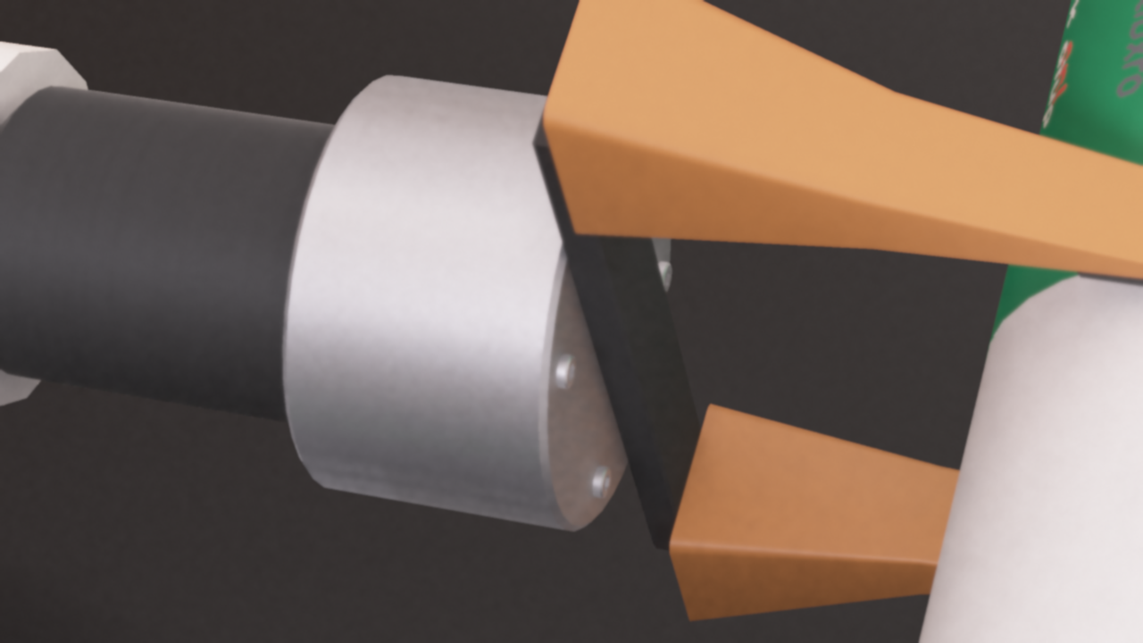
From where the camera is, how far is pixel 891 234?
40.6 centimetres

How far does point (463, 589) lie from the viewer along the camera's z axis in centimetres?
56.2

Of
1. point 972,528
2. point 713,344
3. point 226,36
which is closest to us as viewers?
point 972,528

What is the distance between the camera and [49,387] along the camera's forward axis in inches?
24.08

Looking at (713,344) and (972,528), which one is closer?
(972,528)

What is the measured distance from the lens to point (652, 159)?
399 mm

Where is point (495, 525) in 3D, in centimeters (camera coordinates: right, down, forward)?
(-1.4, 3.8, 57.8)

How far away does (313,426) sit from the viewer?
1.489ft

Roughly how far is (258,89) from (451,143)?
0.264 m

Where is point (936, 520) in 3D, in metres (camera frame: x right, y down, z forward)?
(0.058, 0.032, 0.493)

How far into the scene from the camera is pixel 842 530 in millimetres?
494

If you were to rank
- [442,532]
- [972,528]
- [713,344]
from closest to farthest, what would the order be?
1. [972,528]
2. [442,532]
3. [713,344]

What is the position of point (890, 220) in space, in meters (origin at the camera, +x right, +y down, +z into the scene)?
(0.042, -0.013, 0.403)

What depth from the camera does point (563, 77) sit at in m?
0.398

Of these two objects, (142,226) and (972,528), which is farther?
(142,226)

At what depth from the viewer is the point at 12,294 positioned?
470mm

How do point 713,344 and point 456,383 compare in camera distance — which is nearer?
point 456,383

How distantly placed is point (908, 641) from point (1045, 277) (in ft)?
0.460

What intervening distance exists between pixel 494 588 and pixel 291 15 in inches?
8.55

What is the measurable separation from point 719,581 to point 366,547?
9.1 cm

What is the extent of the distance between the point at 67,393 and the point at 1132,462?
0.903 ft

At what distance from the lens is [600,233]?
41.7 cm
